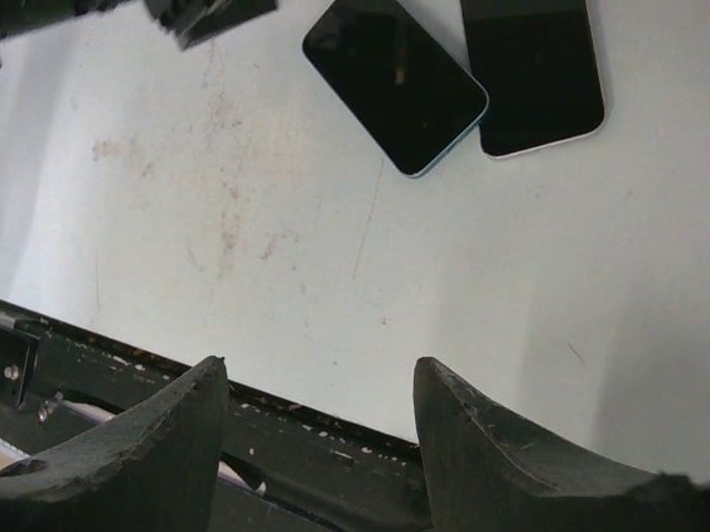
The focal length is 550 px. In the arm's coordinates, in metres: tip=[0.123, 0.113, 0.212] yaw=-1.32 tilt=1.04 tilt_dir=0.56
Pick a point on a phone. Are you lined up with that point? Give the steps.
Phone: pixel (411, 93)
Where the gripper would land if lowered straight down: (481, 355)
Offset right in the image ≈ -0.037 m
Offset up in the image ≈ 0.173 m
Image right, in the arm's axes = (cos(yaw), sin(yaw)) = (cos(-1.32), sin(-1.32)) = (0.248, -0.969)
Image up, in the arm's axes = (-sin(yaw), cos(yaw)) = (0.969, 0.248)
Move = offset right × image right + offset up × image up = -0.037 × (0.248, -0.969) + 0.173 × (0.969, 0.248) = (0.158, 0.079) m
Goal = tip + move = (0.123, 0.113) + (0.158, 0.079) = (0.281, 0.192) m
Distance to move = √(0.158² + 0.079²) = 0.177 m
Lined up (within 0.02 m)? 0.177 ≥ 0.02, so no
